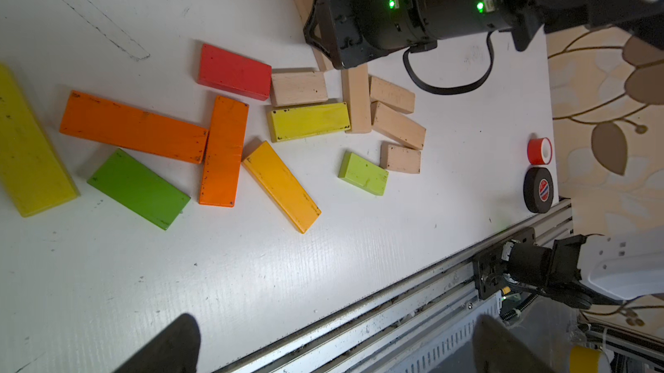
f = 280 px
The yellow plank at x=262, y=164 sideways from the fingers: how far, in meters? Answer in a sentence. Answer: Lining my fingers up with the yellow plank at x=262, y=164 takes a sideways move of 0.068m left.
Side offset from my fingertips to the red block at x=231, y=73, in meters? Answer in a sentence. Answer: The off-center distance of the red block at x=231, y=73 from the gripper centerline is 0.091m left.
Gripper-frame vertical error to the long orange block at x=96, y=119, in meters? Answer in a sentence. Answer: The TCP, moving up or down in the gripper frame to center on the long orange block at x=96, y=119, needs to go 0.032m up.
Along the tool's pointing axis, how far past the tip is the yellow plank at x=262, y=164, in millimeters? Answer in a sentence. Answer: The forward offset of the yellow plank at x=262, y=164 from the gripper's fingertips along the gripper's pointing direction is 168mm.
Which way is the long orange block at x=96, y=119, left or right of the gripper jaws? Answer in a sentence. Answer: Relative to the gripper, the long orange block at x=96, y=119 is on the left.
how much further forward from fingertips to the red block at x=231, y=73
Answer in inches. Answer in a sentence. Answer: Counting only the direction the gripper points, the red block at x=231, y=73 is ahead of the jaw tips by 7.5in.
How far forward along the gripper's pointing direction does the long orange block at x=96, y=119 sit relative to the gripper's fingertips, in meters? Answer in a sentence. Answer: To be level with the long orange block at x=96, y=119, the gripper must still advance 0.127m.
